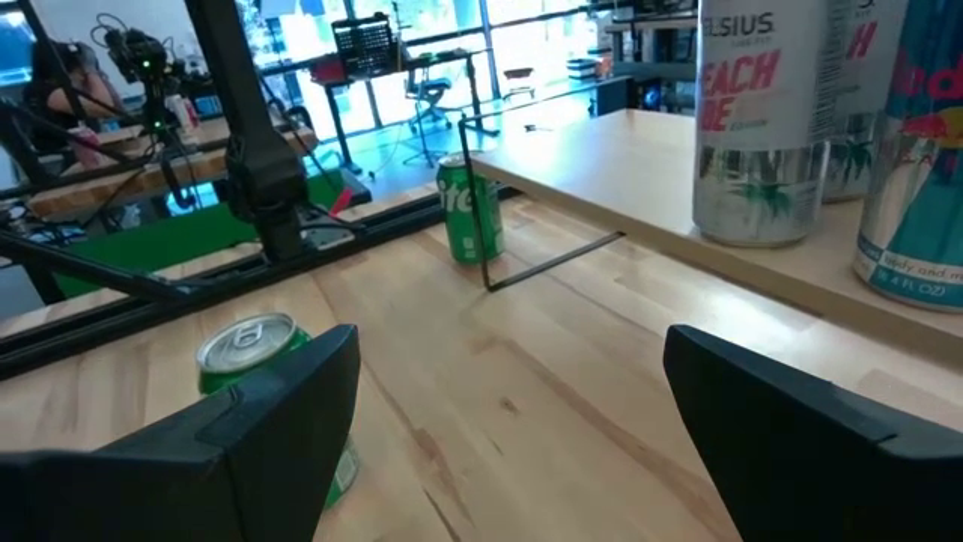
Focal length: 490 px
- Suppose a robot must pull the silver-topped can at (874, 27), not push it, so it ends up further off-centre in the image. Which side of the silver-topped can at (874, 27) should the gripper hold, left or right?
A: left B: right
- B: right
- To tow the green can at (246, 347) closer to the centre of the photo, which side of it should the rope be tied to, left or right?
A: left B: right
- B: right
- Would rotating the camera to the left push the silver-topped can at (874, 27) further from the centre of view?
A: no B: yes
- B: yes
